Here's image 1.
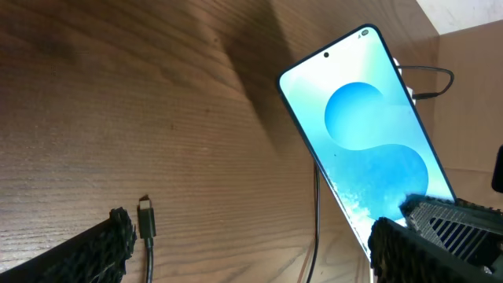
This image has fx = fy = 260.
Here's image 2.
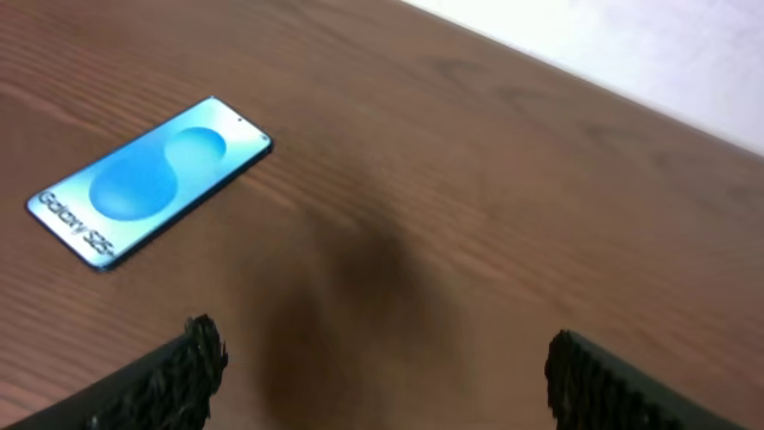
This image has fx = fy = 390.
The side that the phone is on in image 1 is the right.
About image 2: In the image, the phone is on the left.
